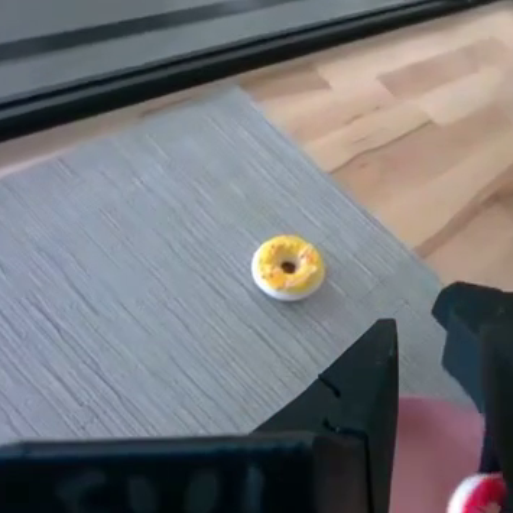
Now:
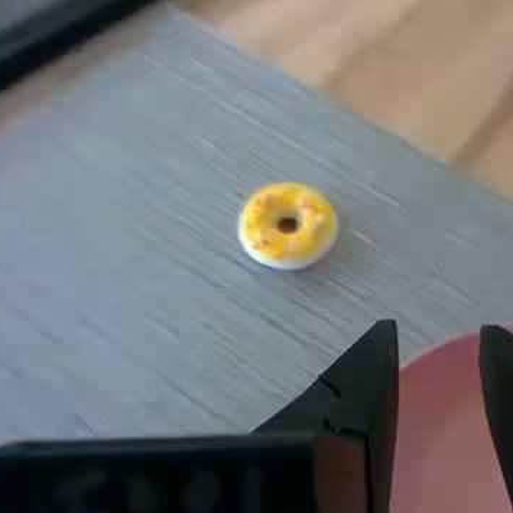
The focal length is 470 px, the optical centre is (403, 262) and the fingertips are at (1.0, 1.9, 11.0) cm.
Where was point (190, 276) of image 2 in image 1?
[204, 285]
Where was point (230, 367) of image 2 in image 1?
[224, 363]
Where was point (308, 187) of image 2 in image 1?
[309, 243]
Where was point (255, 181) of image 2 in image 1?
[268, 229]
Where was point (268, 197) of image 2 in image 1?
[280, 243]
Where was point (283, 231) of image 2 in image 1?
[285, 271]
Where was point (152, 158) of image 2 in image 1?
[194, 192]
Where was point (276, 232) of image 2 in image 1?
[280, 270]
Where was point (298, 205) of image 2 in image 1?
[299, 255]
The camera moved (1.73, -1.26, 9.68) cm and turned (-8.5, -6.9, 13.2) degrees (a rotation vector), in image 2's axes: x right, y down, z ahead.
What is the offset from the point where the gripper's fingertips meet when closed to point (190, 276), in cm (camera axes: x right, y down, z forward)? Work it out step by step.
Match in image 1: (204, 285)
Lens distortion: small
Without the rotation = (204, 285) rotated by (8.5, 6.9, -13.2) degrees = (270, 253)
Shift in x = 270 − 190 = 80 px
Pixels from centre = 270 − 403 = -133 px
Depth = (focal length × move right − pixels from centre × move ahead) / shift = (470 × 1.73 − (-133) × 9.68) / 80 = (813.1 − (-1287.44)) / 80 = 2100.54 / 80 = 26.3 cm
Right of the camera = (x − centre x) × depth / focal length = (190 − 403) × 26.3 / 470 = -11.9 cm
Down from the camera = (y − centre y) × depth / focal length = (276 − 262) × 26.3 / 470 = 0.8 cm
From the fingertips = (right, down, depth) − fingertips = (-11.9, 0.8, 26.3) − (1.0, 1.9, 11.0) = (-12.9, -1.1, 15.3) cm
Would the fingertips close on that exact spot? no
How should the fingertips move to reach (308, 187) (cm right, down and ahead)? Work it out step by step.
Match in image 1: (309, 243)
Lens distortion: small
Without the rotation = (309, 243) rotated by (8.5, 6.9, -13.2) degrees = (356, 189)
Shift in x = 356 − 308 = 48 px
Pixels from centre = 356 − 403 = -47 px
Depth = (focal length × move right − pixels from centre × move ahead) / shift = (470 × 1.73 − (-47) × 9.68) / 48 = (813.1 − (-454.96)) / 48 = 1268.06 / 48 = 26.4 cm
Right of the camera = (x − centre x) × depth / focal length = (308 − 403) × 26.4 / 470 = -5.3 cm
Down from the camera = (y − centre y) × depth / focal length = (187 − 262) × 26.4 / 470 = -4.2 cm
From the fingertips = (right, down, depth) − fingertips = (-5.3, -4.2, 26.4) − (1.0, 1.9, 11.0) = (-6.3, -6.1, 15.4) cm
Would the fingertips close on that exact spot? no
